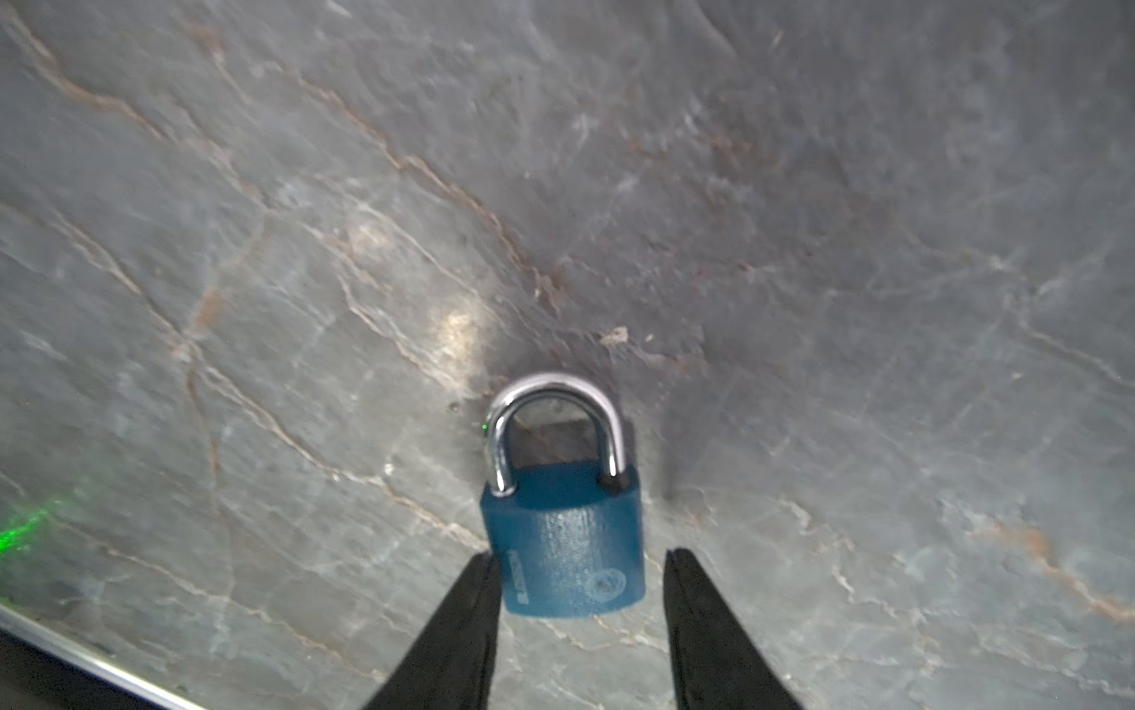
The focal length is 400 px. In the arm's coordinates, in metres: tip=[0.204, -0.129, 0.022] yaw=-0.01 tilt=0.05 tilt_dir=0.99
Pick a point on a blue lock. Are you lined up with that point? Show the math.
Blue lock: at (562, 540)
Spot straight below the gripper: (571, 578)
Gap right in the picture ≈ -0.002 m
Gap up in the picture ≈ 0.011 m
Picture right, in the arm's axes = (cos(yaw), sin(yaw)) = (cos(-0.01), sin(-0.01)) = (1.000, -0.010)
Picture up, in the arm's axes = (-sin(yaw), cos(yaw)) = (0.010, 1.000)
Move = gap right * picture right + gap up * picture up = -0.002 * (1.000, -0.010) + 0.011 * (0.010, 1.000) = (-0.002, 0.011) m
New position = tip + move = (0.204, -0.129) + (-0.002, 0.011) = (0.202, -0.118) m
Distance to move = sqrt((-0.002)^2 + 0.011^2) = 0.011 m
Lined up (within 0.02 m)? 0.011 < 0.02, so yes
